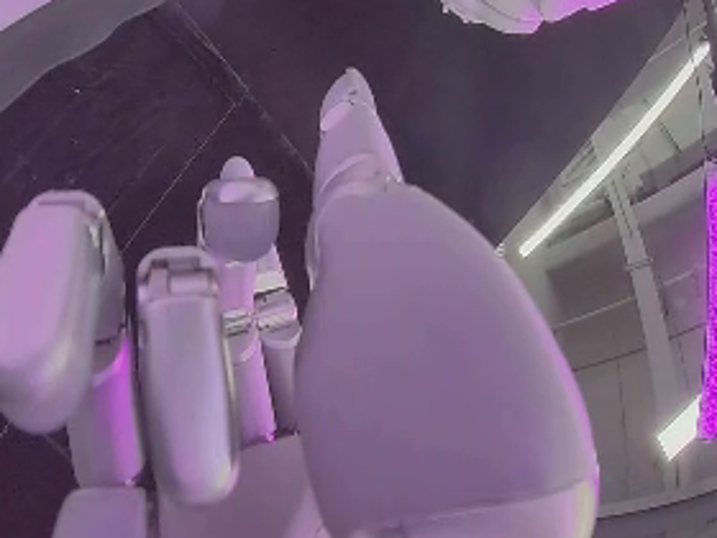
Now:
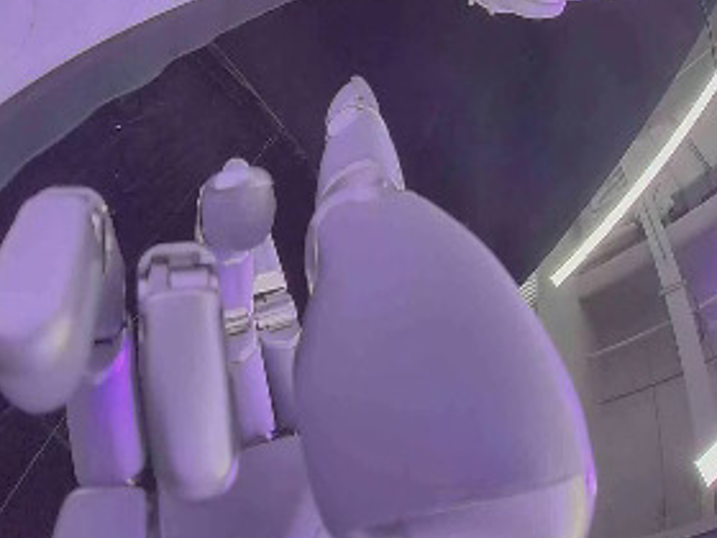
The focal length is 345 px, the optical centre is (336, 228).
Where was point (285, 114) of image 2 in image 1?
[250, 77]
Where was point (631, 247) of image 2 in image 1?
[598, 223]
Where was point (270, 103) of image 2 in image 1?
[235, 66]
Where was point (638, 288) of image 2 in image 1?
[604, 262]
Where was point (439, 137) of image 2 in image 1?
[406, 104]
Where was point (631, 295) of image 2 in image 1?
[597, 269]
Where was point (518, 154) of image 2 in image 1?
[487, 125]
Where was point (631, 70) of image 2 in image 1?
[604, 48]
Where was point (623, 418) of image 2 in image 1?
[588, 389]
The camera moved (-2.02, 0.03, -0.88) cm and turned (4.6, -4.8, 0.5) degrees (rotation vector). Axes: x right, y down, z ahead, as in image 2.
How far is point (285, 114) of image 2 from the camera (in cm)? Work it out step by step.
Same point in image 1: (250, 77)
Lens distortion: too large to triangulate
Depth by eye ~ 102.6 cm
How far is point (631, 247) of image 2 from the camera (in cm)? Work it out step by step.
Same point in image 1: (598, 223)
Lens distortion: too large to triangulate
Depth by eye ~ 217.8 cm
